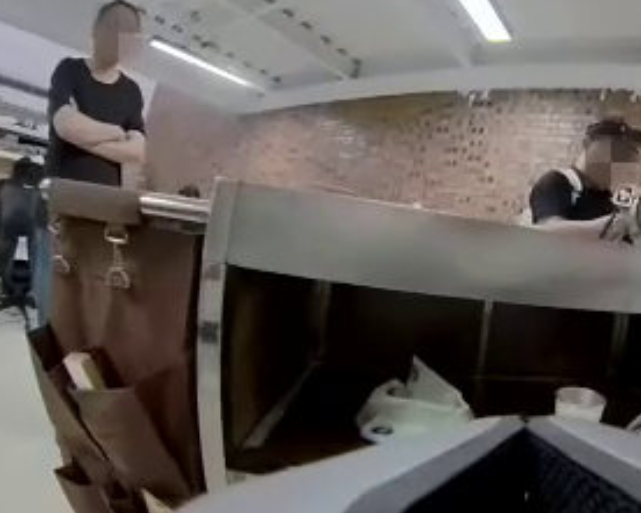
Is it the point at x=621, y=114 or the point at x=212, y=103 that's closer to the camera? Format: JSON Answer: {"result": "point at x=621, y=114"}
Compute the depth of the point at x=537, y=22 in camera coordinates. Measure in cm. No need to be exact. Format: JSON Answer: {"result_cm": 175}
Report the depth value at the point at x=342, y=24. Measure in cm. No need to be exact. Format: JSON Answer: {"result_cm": 266}
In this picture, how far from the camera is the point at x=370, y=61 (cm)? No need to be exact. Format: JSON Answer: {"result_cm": 312}
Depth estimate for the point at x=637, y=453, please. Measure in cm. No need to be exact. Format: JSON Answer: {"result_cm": 6}
